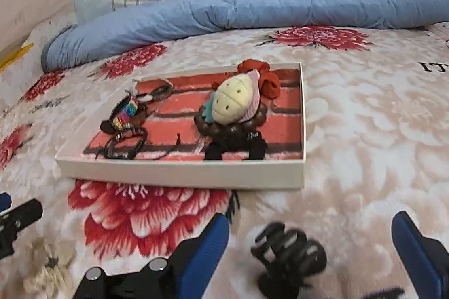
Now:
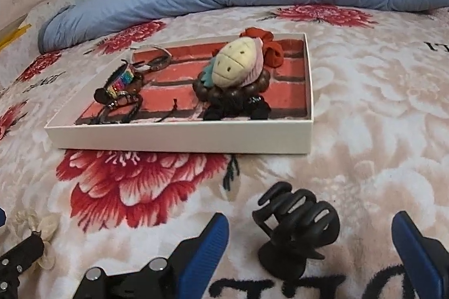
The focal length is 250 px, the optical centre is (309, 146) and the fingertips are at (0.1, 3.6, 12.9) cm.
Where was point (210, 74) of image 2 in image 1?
[210, 110]
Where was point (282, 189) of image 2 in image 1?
[277, 228]
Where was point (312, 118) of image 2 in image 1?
[304, 157]
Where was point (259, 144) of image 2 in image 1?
[257, 181]
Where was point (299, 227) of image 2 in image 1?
[292, 260]
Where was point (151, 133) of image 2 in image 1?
[156, 170]
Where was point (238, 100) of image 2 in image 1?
[237, 136]
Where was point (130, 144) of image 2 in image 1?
[138, 178]
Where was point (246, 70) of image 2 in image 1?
[243, 108]
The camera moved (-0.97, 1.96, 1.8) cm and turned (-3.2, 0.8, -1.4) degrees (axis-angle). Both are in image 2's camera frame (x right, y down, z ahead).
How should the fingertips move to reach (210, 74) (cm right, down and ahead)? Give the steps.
Match in image 1: (210, 110)
Lens distortion: too large to triangulate
Depth by eye: about 26.4 cm
Right of the camera: about -11.4 cm
Down from the camera: about -8.3 cm
From the fingertips = (right, down, depth) - fingertips = (-11.4, -8.3, 26.4) - (0.1, 3.6, 12.9) = (-11.5, -11.9, 13.5) cm
Between the fingers? no
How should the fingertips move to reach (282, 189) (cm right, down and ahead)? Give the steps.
Match in image 1: (277, 228)
Lens distortion: too large to triangulate
Depth by eye: about 14.0 cm
Right of the camera = (x - centre x) * depth / focal length = (282 - 309) * 14.0 / 250 = -1.5 cm
Down from the camera = (y - centre y) * depth / focal length = (189 - 146) * 14.0 / 250 = 2.4 cm
From the fingertips = (right, down, depth) - fingertips = (-1.5, 2.4, 14.0) - (0.1, 3.6, 12.9) = (-1.6, -1.2, 1.1) cm
Between the fingers? maybe
